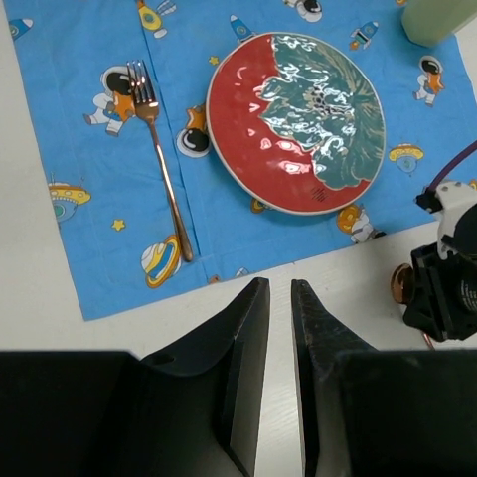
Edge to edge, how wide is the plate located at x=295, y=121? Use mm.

216 millimetres.

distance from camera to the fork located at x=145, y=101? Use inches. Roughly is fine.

16 inches.

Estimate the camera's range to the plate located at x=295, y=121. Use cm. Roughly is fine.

45 centimetres.

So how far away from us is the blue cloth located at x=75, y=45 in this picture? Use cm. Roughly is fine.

39 centimetres.

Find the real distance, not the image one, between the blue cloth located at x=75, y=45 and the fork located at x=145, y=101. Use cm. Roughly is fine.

9 centimetres.

